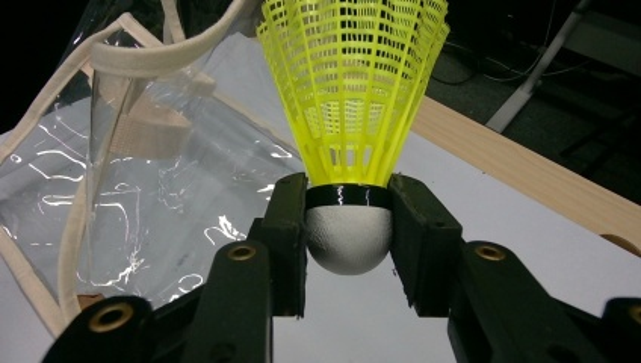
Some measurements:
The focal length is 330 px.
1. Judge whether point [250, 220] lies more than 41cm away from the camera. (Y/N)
N
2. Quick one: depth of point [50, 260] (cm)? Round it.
approx. 26cm
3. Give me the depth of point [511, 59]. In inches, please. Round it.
approx. 64in
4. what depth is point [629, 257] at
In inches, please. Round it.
approx. 12in
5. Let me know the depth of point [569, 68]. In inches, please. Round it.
approx. 55in
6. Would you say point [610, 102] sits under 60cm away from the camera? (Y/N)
N
